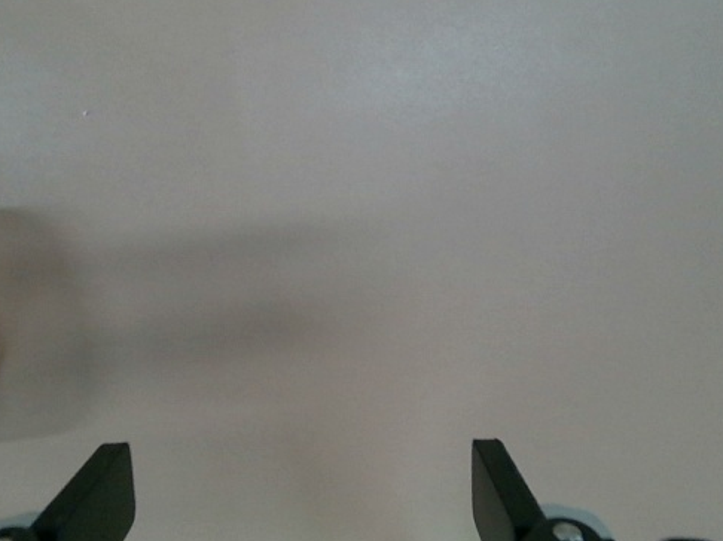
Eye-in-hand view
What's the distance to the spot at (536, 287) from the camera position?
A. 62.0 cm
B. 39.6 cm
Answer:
A
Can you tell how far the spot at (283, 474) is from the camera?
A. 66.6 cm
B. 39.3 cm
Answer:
A
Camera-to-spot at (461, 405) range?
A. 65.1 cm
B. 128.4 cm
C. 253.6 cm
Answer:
A
